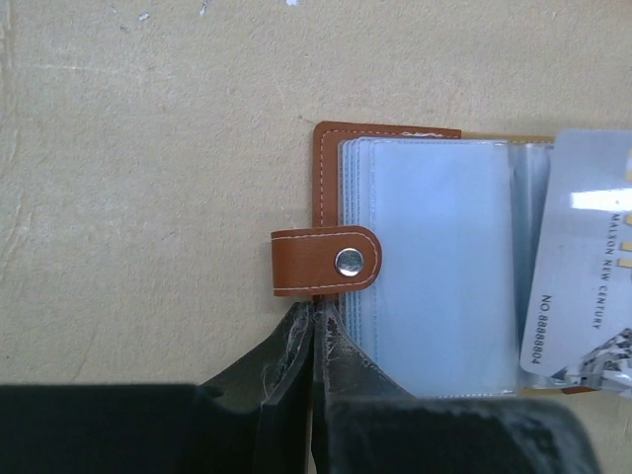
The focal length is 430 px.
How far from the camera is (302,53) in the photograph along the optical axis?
158 mm

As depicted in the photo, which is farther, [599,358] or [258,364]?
[599,358]

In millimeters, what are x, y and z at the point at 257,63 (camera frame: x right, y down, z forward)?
(-21, -63, 156)

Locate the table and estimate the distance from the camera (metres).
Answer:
(111, 148), 0.147 metres

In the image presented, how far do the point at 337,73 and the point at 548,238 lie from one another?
0.10 metres

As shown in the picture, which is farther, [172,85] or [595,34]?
[595,34]

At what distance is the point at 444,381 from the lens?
0.15 meters

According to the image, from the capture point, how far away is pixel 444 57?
6.58 inches

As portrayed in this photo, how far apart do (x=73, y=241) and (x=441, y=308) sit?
0.13m

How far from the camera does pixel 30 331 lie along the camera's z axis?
14.0 centimetres

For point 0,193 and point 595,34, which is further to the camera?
point 595,34

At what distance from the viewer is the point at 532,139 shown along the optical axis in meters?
0.17

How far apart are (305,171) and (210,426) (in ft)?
0.41

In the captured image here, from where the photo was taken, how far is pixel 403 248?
0.15 m

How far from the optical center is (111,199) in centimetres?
14.6

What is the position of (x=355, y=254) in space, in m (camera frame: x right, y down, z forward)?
(0.013, 0.006, 0.137)

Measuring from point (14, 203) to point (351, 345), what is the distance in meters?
0.12

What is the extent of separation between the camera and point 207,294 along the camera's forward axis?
14.9 cm
